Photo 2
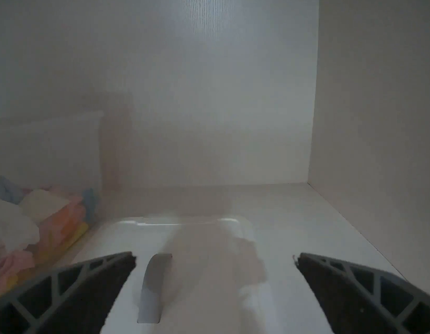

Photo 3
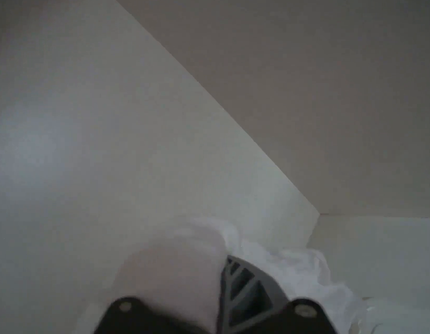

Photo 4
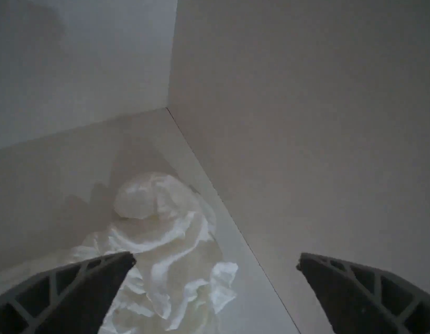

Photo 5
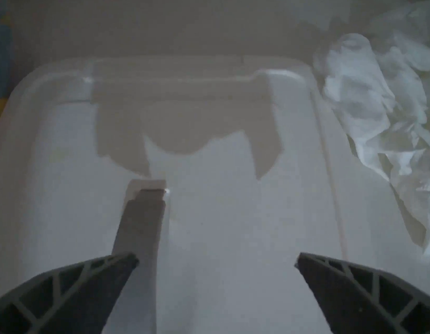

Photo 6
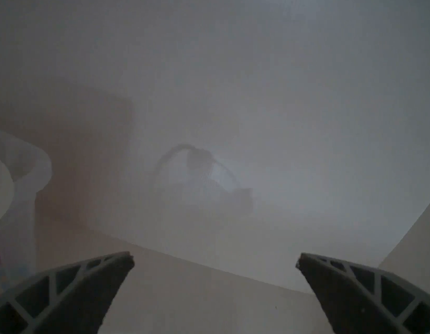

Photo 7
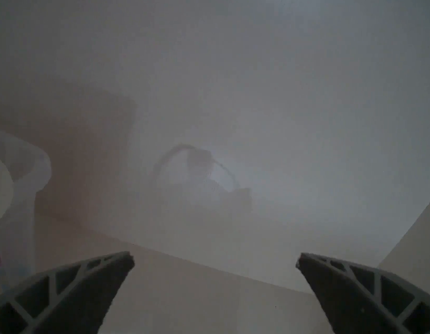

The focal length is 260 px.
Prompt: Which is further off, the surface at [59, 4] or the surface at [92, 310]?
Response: surface at [59, 4]

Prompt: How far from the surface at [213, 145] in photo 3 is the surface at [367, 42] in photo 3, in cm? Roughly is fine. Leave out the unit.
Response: 37

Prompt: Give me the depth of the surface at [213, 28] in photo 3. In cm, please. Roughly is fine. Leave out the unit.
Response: 45

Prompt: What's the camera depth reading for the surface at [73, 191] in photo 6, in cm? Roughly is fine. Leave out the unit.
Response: 43

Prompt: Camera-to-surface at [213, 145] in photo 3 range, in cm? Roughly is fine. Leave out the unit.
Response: 60

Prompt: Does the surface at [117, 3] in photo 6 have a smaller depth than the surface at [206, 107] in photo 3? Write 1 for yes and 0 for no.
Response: 1

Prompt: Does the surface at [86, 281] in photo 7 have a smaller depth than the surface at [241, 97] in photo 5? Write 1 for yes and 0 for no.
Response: 1

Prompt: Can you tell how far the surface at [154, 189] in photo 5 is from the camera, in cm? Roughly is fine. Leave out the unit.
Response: 18

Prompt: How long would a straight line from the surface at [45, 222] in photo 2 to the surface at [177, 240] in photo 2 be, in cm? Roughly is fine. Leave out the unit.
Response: 21

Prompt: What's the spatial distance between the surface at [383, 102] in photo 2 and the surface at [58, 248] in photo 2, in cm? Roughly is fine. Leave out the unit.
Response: 59

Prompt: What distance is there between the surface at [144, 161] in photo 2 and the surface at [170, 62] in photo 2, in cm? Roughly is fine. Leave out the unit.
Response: 27

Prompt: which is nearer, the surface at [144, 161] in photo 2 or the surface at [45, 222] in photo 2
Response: surface at [45, 222] in photo 2

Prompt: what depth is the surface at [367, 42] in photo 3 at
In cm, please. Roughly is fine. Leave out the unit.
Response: 32

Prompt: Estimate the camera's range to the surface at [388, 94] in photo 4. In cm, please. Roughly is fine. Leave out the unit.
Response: 16

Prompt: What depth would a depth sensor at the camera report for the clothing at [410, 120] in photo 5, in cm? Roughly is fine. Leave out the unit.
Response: 19

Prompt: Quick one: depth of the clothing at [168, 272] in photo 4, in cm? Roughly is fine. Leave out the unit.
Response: 29

